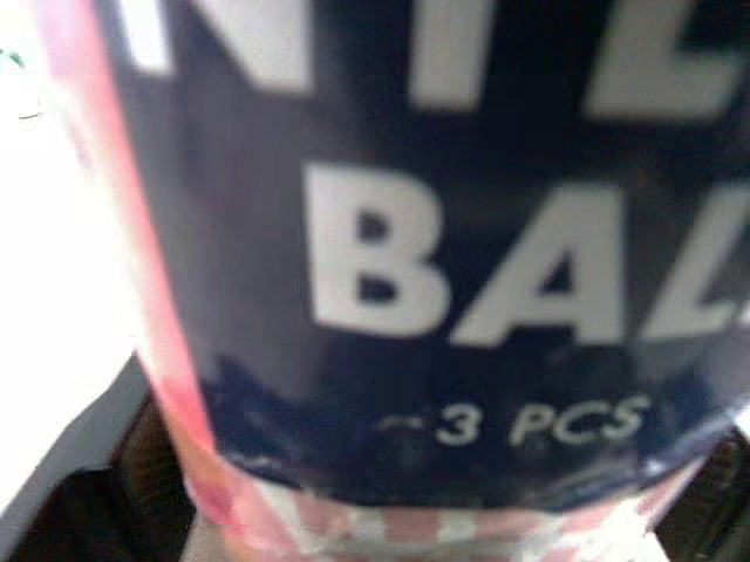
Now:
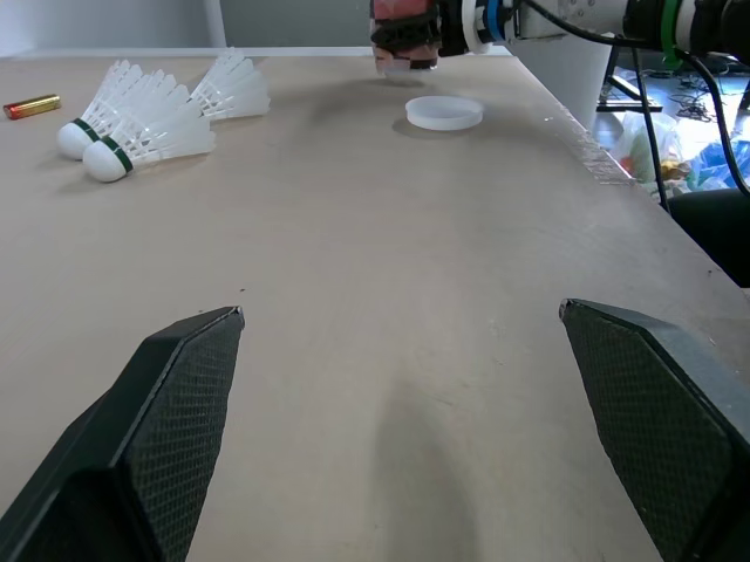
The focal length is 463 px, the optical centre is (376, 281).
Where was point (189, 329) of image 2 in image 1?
on the gripper
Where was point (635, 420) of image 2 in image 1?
on the gripper
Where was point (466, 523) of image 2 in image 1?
out of view
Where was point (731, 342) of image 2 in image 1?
out of view
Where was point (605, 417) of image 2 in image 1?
on the gripper
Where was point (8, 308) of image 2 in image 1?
out of view
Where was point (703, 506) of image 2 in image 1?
on the gripper
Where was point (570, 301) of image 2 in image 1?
on the gripper
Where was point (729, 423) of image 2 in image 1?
on the gripper
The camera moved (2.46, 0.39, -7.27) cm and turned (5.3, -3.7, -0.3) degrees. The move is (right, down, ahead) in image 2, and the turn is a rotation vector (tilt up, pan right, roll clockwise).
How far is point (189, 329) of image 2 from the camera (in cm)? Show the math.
In image 1: it moves with the camera, so can't triangulate
Depth ~ 8.0 cm
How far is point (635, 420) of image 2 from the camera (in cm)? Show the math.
In image 1: it moves with the camera, so can't triangulate
Depth ~ 7.4 cm
